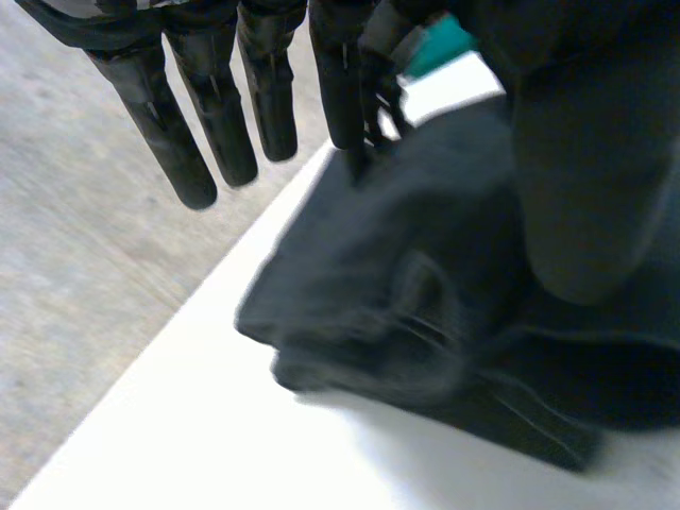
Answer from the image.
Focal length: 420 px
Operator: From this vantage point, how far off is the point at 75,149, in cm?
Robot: 61.3 centimeters.
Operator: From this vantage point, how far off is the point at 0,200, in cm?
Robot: 56.1 centimeters.
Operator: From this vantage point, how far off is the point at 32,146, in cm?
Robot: 58.4 centimeters.
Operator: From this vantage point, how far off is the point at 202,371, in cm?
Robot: 41.0 centimeters.
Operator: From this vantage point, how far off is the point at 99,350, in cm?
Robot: 61.6 centimeters.
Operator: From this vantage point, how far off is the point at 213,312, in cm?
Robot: 53.0 centimeters.
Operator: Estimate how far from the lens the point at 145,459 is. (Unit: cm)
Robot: 35.6 centimeters.
